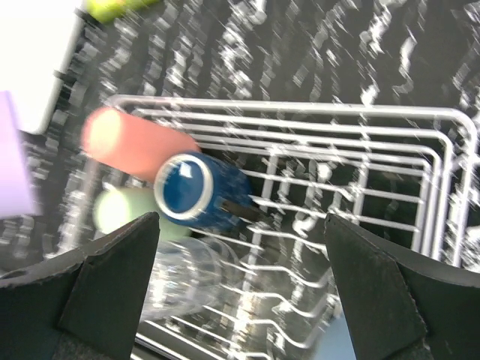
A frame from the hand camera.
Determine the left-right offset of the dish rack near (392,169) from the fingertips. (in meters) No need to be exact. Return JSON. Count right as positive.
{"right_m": 0.18}
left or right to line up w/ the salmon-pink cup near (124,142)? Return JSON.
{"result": "left"}
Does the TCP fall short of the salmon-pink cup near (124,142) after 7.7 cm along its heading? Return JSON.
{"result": true}
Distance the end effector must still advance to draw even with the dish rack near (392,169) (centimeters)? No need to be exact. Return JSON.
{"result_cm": 15}
